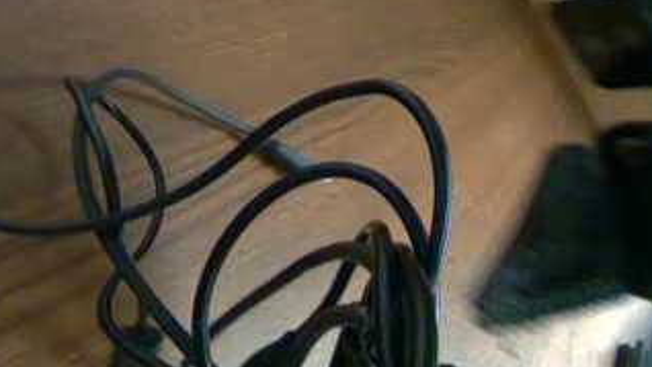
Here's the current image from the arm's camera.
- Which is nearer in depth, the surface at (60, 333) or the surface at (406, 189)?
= surface at (60, 333)
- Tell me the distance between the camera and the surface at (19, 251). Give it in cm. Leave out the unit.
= 23.7
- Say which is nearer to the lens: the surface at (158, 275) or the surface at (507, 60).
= surface at (158, 275)
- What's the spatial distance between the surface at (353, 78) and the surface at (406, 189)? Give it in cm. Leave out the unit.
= 8.1
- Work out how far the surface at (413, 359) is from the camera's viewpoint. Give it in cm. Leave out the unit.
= 8.6
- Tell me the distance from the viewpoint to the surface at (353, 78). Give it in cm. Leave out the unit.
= 44.2
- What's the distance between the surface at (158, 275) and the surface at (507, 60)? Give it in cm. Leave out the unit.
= 52.2
